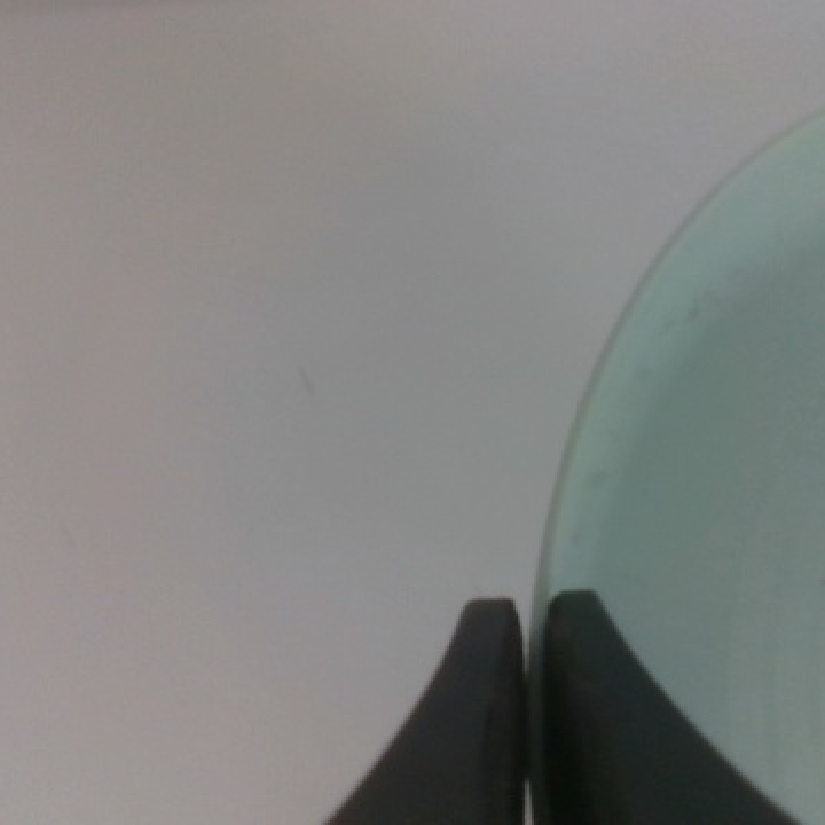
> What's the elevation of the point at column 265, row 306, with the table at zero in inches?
Approximately 0.0 in
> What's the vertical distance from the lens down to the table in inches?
Approximately 11.1 in
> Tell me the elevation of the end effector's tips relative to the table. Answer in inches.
Approximately 6.5 in
